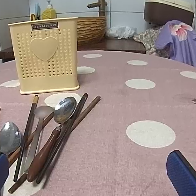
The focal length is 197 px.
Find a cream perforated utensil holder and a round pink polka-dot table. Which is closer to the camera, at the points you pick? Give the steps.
Cream perforated utensil holder: pixel (48, 58), depth ≈ 39.2 cm
Round pink polka-dot table: pixel (150, 171), depth ≈ 19.6 cm
Compare the depths: 19.6 < 39.2
Closer to the camera: round pink polka-dot table
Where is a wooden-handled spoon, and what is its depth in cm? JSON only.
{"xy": [51, 143], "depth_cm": 23.6}
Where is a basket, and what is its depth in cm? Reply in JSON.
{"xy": [91, 28], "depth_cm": 93.9}
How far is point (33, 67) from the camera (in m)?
0.398
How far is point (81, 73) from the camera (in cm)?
53.4
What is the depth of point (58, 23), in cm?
36.3
